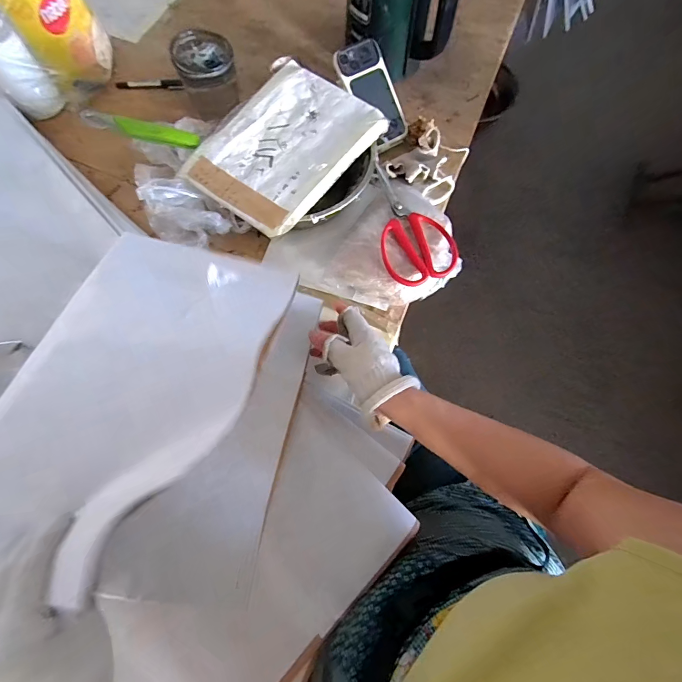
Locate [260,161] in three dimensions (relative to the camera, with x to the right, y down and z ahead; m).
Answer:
(-0.107, -0.237, 0.468)

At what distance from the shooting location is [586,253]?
1062 mm

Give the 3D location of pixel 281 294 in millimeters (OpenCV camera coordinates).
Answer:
(-68, -53, 402)

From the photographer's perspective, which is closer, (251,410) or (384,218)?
(251,410)

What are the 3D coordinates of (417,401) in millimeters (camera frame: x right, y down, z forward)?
(79, 62, 366)

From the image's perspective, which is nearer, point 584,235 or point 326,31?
point 326,31

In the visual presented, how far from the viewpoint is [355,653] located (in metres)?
0.330

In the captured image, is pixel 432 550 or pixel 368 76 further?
pixel 368 76

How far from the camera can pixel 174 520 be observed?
0.350m

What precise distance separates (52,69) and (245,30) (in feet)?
1.069

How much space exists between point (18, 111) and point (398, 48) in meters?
0.589

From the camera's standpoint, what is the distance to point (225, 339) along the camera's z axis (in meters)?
0.376

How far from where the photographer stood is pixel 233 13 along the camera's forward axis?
2.134 feet

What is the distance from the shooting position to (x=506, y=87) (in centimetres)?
124.7

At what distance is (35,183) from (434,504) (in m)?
0.699

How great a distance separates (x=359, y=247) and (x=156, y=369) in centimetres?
27.8

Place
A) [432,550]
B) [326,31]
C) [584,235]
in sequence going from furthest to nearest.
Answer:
[584,235], [326,31], [432,550]

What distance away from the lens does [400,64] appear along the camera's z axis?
1.921ft

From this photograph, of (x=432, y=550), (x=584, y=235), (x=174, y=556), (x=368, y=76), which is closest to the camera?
(x=174, y=556)

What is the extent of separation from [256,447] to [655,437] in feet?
4.654

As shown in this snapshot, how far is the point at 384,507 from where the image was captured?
1.325 ft

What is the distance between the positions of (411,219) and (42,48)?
59.5cm

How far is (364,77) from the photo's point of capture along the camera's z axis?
1.735 feet
